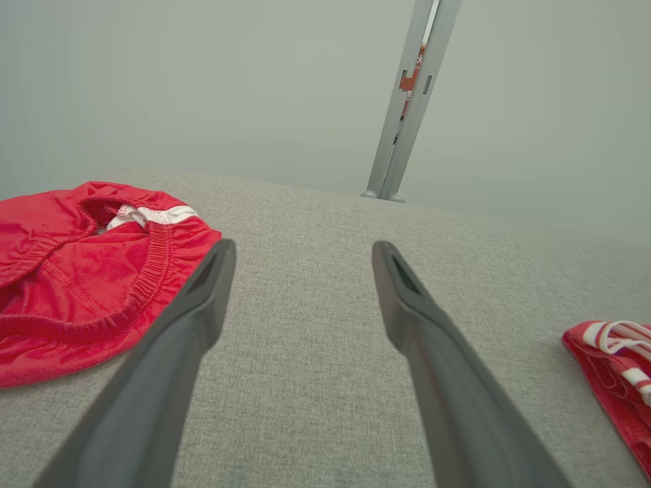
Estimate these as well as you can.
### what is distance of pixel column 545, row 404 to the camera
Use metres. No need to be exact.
0.22 metres.

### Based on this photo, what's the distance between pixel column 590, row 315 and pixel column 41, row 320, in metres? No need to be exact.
0.42 metres.

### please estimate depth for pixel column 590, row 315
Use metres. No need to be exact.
0.31 metres.

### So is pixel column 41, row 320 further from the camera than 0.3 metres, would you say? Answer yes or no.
No.

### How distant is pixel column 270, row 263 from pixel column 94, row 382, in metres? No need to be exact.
0.15 metres.

